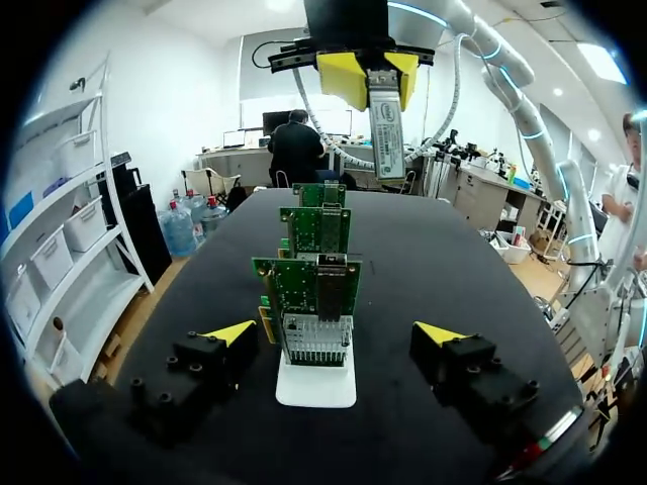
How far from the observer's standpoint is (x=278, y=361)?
8.14 inches

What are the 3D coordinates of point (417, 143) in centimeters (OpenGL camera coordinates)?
(117.7, 145.6, -258.4)

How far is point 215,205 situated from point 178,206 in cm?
42.1

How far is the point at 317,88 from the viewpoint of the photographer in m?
2.285

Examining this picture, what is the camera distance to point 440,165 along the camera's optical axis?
2156mm

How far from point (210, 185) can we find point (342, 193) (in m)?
1.993

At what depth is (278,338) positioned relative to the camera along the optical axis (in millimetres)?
159

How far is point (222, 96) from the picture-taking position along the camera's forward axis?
227.5cm

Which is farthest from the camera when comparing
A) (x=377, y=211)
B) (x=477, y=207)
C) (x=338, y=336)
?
(x=477, y=207)

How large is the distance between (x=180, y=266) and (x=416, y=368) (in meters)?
1.855

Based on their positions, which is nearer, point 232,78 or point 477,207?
point 477,207

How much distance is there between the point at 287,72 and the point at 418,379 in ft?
10.778

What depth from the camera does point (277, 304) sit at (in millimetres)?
134

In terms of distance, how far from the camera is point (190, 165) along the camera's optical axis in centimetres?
202.4

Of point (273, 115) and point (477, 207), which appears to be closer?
point (477, 207)

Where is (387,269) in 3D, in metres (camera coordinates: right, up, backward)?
(0.093, -0.038, -0.357)

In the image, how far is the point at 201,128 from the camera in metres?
2.060
